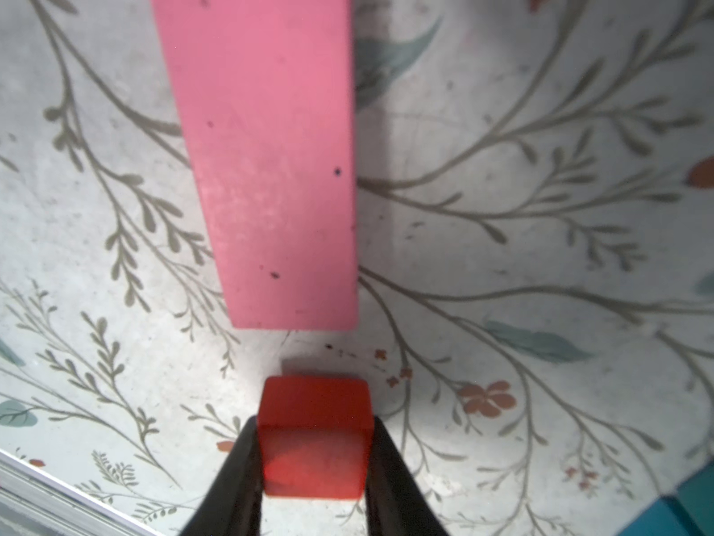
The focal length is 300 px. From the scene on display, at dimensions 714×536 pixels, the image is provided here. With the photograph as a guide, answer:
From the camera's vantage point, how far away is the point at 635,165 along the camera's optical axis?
6.4 centimetres

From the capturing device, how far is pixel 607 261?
0.240 ft

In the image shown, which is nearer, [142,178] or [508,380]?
[142,178]

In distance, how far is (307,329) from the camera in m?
0.06

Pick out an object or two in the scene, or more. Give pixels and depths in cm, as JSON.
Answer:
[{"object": "small red block", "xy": [314, 441], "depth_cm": 7.7}, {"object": "long pink block", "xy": [269, 162], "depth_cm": 4.8}]

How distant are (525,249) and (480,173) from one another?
20mm

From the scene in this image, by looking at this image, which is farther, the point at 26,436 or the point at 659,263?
the point at 26,436

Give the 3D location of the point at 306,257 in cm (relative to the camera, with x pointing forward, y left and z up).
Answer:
(5.6, 1.0, 0.2)

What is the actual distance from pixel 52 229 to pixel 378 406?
10.4 centimetres

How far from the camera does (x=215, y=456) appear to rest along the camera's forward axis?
0.371 feet

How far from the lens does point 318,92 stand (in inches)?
1.73

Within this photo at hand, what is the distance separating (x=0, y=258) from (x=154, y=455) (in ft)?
0.29

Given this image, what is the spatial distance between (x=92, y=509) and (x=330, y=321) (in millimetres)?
187

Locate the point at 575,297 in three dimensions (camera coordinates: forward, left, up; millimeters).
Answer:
(78, -50, -6)

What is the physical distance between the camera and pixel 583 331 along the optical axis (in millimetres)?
82

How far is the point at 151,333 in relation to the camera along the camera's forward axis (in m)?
0.09

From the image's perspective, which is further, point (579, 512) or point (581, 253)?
point (579, 512)

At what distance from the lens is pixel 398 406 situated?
96 mm
